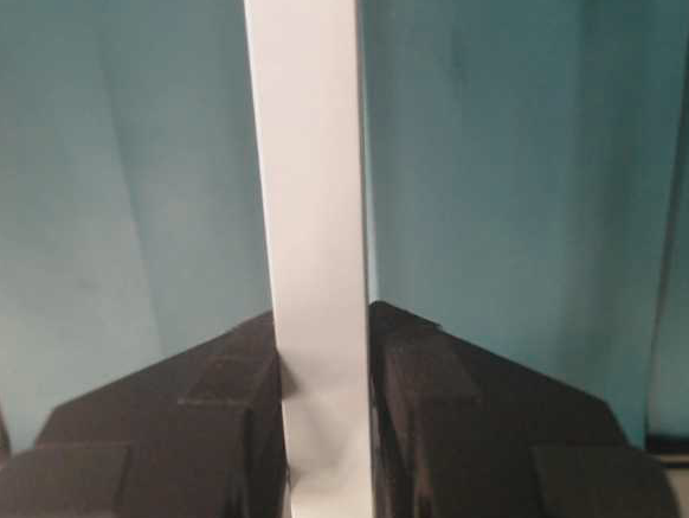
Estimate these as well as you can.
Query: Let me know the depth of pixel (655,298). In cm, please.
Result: Roughly 49.5 centimetres.
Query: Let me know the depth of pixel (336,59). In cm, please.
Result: Roughly 10.4 centimetres from the viewpoint.
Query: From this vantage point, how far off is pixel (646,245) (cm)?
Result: Estimated at 48.0 centimetres.
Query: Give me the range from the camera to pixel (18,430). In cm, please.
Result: Somewhere near 57.4 centimetres.
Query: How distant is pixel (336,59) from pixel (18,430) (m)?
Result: It's about 0.552 metres.
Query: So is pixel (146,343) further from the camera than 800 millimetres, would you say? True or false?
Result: false
